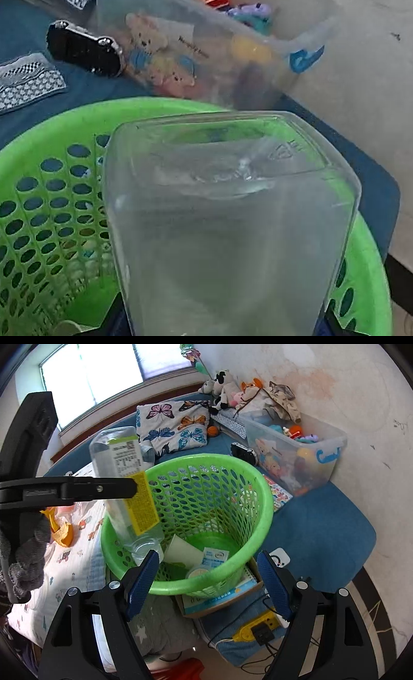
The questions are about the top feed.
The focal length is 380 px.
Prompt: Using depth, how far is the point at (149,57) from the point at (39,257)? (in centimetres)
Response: 48.6 centimetres

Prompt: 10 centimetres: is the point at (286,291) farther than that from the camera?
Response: no

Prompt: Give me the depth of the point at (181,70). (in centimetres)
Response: 64.9 centimetres

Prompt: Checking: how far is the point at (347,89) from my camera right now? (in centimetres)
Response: 77.9 centimetres

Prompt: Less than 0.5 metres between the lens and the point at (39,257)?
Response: yes

